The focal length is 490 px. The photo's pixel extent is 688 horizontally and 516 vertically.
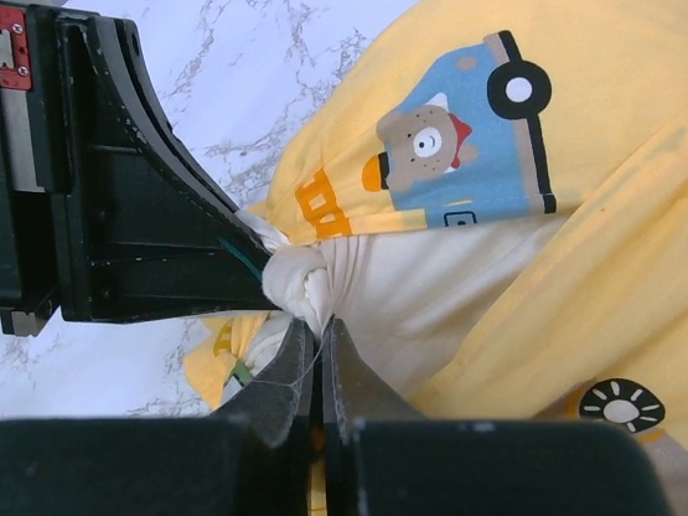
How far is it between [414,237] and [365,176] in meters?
0.024

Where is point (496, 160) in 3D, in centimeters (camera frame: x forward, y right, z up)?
(14.3, 4.4, 2.8)

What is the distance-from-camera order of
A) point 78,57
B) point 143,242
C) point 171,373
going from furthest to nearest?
point 171,373, point 143,242, point 78,57

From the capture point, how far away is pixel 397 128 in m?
0.146

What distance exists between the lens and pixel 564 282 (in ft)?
0.452

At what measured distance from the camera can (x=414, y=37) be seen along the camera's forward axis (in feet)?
0.503

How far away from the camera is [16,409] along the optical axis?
0.328 metres

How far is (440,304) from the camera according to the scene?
15.0cm

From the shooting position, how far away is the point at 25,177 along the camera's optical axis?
133 millimetres

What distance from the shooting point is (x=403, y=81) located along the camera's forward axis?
14.9 cm

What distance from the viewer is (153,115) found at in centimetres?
15.6

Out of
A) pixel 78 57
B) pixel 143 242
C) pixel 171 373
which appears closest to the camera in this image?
pixel 78 57

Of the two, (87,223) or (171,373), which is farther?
(171,373)

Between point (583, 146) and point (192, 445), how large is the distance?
14.4 cm

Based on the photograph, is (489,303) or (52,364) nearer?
(489,303)

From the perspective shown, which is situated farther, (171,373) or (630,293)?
(171,373)

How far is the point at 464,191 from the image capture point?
0.467ft

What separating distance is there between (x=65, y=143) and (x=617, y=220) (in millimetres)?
160

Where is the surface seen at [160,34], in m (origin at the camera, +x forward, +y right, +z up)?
(0.500, -0.192, 0.235)

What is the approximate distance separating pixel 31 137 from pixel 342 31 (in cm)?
36.1

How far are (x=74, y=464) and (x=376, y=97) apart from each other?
5.35 inches

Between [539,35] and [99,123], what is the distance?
0.449ft

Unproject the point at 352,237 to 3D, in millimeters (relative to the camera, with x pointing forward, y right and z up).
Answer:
(148, 3, 6)
